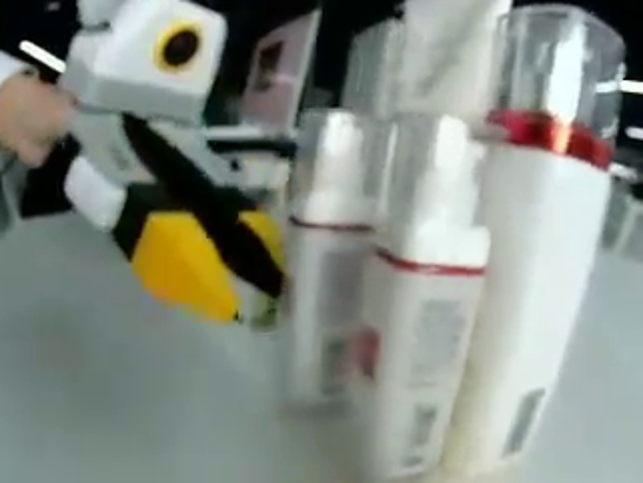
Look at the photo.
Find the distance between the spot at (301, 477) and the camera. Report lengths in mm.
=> 131 millimetres or so.
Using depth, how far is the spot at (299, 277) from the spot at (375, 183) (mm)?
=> It's about 43 millimetres.
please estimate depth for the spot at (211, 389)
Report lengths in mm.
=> The depth is 181 millimetres.
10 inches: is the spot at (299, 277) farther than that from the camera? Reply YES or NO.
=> NO
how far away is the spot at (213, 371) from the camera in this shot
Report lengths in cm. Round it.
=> Maybe 20 centimetres.
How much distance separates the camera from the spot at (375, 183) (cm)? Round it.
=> It's about 14 centimetres away.
